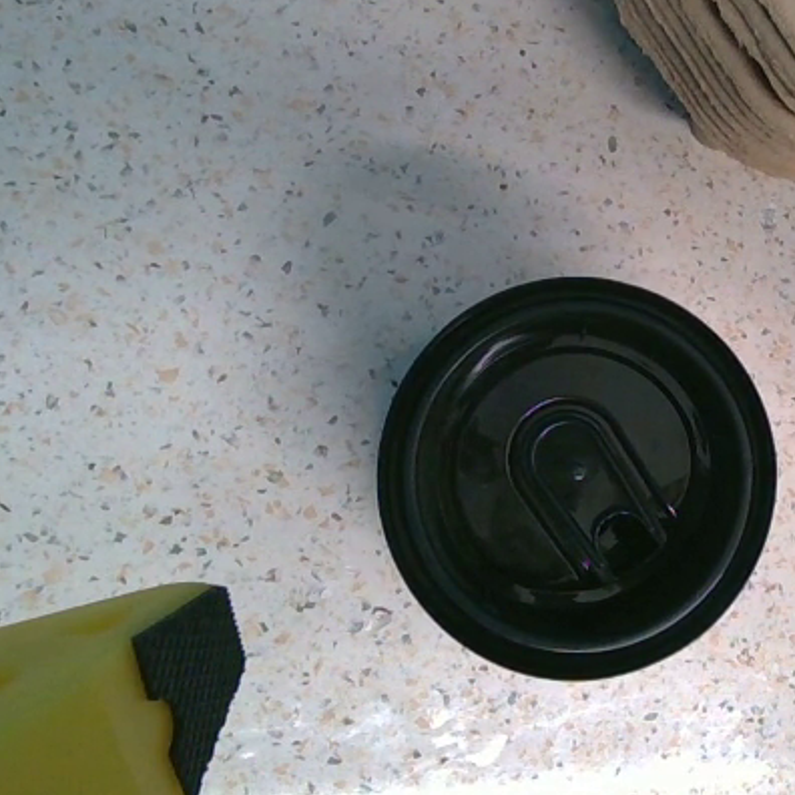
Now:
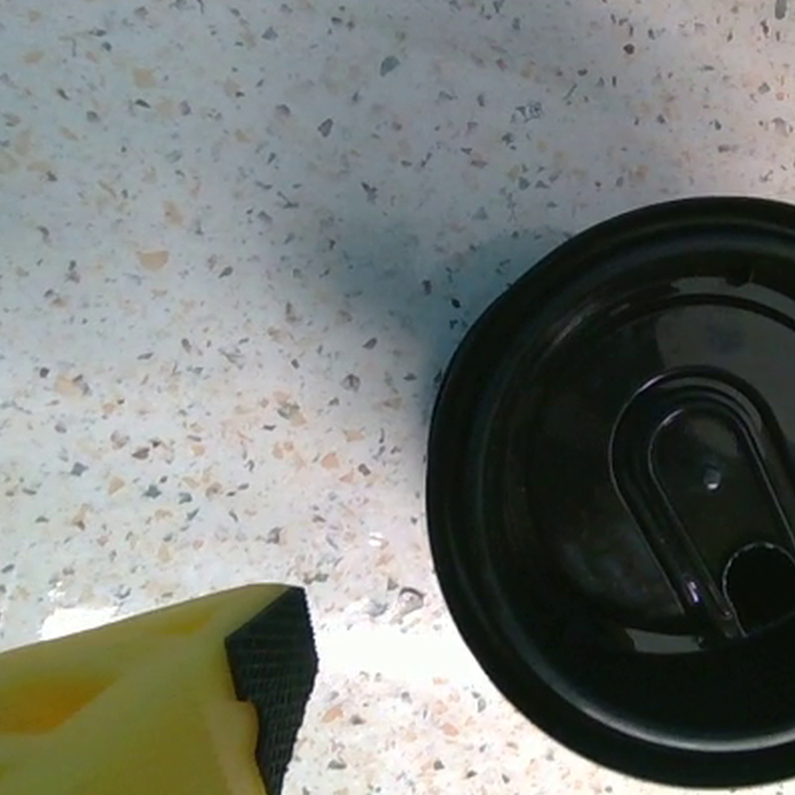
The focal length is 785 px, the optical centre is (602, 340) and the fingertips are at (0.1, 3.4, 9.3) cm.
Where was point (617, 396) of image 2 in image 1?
[507, 423]
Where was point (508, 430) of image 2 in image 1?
[434, 457]
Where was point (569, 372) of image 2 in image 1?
[471, 411]
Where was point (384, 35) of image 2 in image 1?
[324, 198]
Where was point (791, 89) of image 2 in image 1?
[629, 200]
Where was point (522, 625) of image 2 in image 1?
[455, 583]
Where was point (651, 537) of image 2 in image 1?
[542, 519]
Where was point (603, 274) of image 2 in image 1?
[483, 337]
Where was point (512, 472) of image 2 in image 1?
[441, 487]
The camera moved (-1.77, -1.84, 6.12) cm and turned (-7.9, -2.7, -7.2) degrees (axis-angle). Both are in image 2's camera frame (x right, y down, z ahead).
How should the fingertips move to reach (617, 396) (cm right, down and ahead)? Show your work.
Same point in image 1: (507, 423)
Lens distortion: small
Without the rotation = (507, 423) rotated by (7.9, 2.7, 7.2) degrees = (542, 304)
Disparity in y = 304 - 396 = -92 px
Pixels from centre = 304 - 340 = -36 px
Depth = (focal length * move down - pixels from centre * move ahead) / disparity = (785 * (-1.84) - (-36) * 6.12) / (-92) = (-1444.4 - (-220.32)) / (-92) = -1224.08 / (-92) = 13.3 cm
Right of the camera = (x - centre x) * depth / focal length = (617 - 602) * 13.3 / 785 = 0.3 cm
Down from the camera = (y - centre y) * depth / focal length = (396 - 340) * 13.3 / 785 = 0.9 cm
Offset = (right, down, depth) - fingertips = (0.3, 0.9, 13.3) - (0.1, 3.4, 9.3) = (0.2, -2.5, 4.0) cm
Between the fingers? no
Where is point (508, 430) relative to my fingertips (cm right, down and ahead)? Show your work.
Same point in image 1: (434, 457)
Lens distortion: small
Without the rotation = (434, 457) rotated by (7.9, 2.7, 7.2) degrees = (467, 328)
Disparity in y = 328 - 430 = -102 px
Pixels from centre = 328 - 340 = -12 px
Depth = (focal length * move down - pixels from centre * move ahead) / disparity = (785 * (-1.84) - (-12) * 6.12) / (-102) = (-1444.4 - (-73.44)) / (-102) = -1370.96 / (-102) = 13.4 cm
Right of the camera = (x - centre x) * depth / focal length = (508 - 602) * 13.4 / 785 = -1.6 cm
Down from the camera = (y - centre y) * depth / focal length = (430 - 340) * 13.4 / 785 = 1.5 cm
Offset = (right, down, depth) - fingertips = (-1.6, 1.5, 13.4) - (0.1, 3.4, 9.3) = (-1.7, -1.9, 4.1) cm
Between the fingers? no
